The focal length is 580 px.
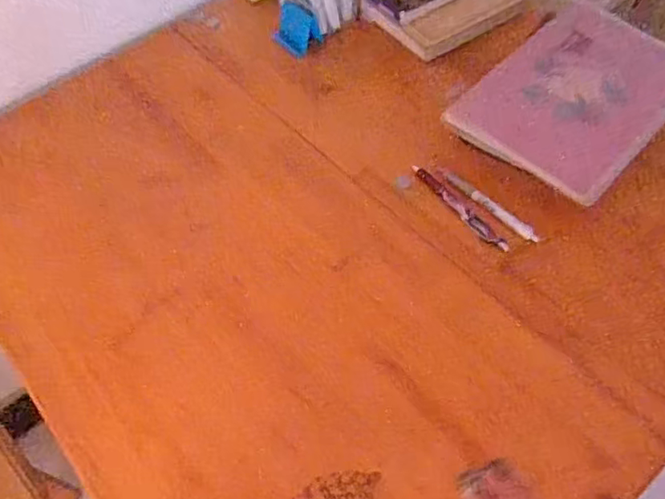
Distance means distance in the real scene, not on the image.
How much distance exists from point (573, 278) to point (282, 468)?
0.33 m

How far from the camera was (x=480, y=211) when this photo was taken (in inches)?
24.41

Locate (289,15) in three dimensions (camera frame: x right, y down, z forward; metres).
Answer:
(-0.057, -0.309, 0.774)

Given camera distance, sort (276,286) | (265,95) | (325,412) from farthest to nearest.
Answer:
(265,95) → (276,286) → (325,412)

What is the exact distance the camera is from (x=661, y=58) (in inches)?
26.11

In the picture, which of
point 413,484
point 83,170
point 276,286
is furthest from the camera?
point 83,170

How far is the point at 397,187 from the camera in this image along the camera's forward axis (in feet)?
2.12

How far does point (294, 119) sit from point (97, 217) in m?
0.26

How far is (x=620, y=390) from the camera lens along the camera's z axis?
50.8 centimetres

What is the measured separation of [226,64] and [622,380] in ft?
1.98

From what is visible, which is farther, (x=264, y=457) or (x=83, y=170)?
(x=83, y=170)

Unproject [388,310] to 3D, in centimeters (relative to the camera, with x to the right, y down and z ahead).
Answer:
(5.6, 6.1, 58.0)

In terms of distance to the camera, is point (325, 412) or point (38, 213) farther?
point (38, 213)

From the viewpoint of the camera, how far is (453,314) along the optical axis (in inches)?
22.39

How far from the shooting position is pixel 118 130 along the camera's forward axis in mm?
712

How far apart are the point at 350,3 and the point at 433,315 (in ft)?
1.53

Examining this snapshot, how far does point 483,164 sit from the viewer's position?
0.62 metres

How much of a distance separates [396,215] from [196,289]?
22.8 centimetres

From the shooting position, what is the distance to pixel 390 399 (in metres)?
0.53

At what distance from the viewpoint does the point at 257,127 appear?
72.2 centimetres

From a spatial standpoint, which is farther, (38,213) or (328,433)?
(38,213)

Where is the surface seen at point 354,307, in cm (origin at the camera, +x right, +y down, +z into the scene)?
(2.3, 5.9, 58.4)

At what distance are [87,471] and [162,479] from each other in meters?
0.07
